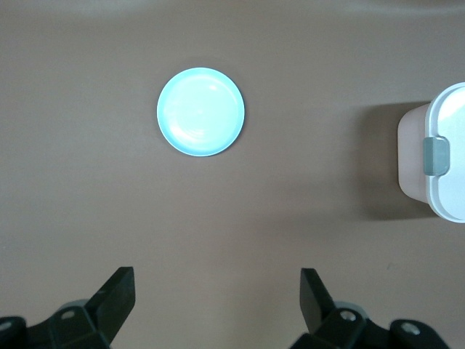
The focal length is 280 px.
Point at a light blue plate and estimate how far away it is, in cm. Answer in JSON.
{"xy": [200, 111], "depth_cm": 60.7}
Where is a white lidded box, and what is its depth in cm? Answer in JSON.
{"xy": [441, 163], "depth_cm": 46.3}
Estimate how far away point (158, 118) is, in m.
0.596
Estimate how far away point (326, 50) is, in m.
0.604
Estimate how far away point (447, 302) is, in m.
0.651
